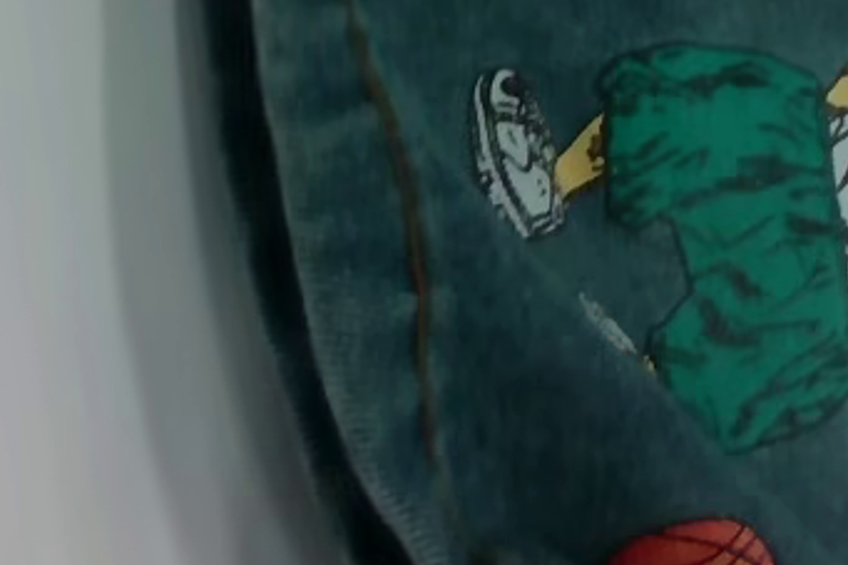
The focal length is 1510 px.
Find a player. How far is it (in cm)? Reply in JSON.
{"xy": [831, 230], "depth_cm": 24.5}
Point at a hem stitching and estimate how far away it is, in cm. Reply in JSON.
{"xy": [371, 80], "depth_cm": 18.9}
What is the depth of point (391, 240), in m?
0.18
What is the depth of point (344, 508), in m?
0.18
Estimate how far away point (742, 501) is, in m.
0.22
